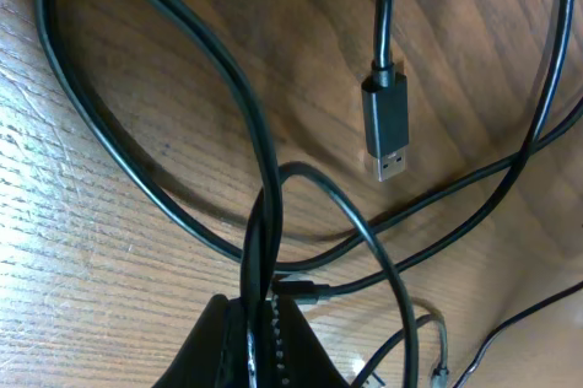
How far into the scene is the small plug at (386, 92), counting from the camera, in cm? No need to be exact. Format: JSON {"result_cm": 13}
